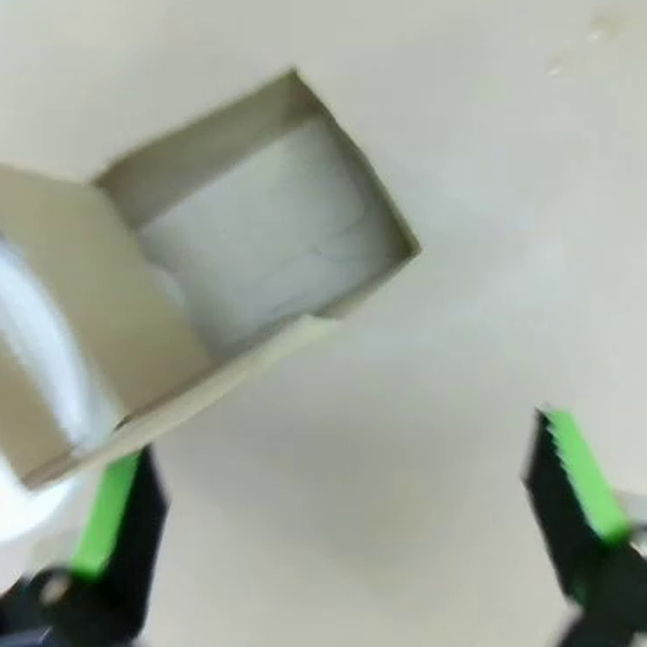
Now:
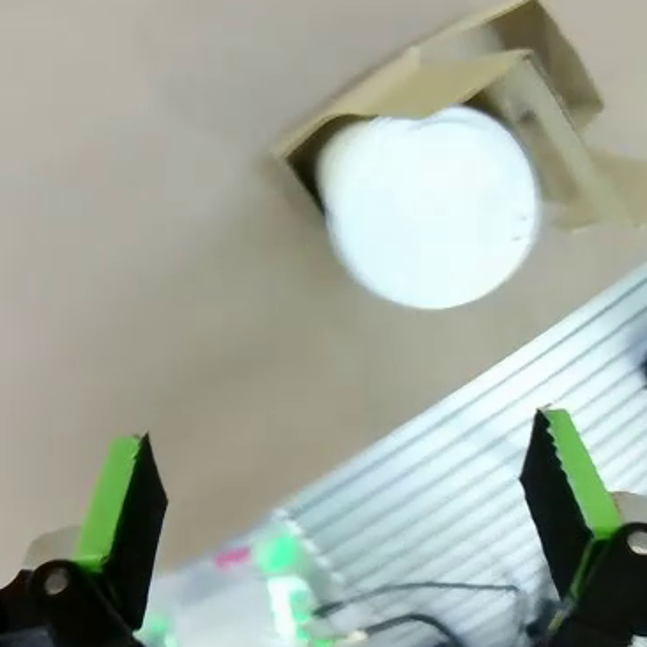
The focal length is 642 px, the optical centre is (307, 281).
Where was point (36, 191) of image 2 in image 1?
[381, 384]
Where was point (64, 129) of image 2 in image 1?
[431, 306]
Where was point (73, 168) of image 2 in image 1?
[437, 360]
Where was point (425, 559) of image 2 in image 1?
out of view
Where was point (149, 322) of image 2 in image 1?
[503, 566]
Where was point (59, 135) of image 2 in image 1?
[423, 312]
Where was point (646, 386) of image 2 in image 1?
out of view
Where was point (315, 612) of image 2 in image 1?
out of view
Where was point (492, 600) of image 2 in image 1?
out of view
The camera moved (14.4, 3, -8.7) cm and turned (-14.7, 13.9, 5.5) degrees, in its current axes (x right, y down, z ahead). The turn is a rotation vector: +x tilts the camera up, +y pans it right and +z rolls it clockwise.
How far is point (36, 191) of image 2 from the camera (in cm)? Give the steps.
Same point in image 1: (381, 384)
Lens distortion: too large to triangulate
Depth by eye ≈ 40.5 cm
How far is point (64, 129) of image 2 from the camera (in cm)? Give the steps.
Same point in image 1: (431, 306)
Lens distortion: too large to triangulate
Depth by eye ≈ 39.8 cm
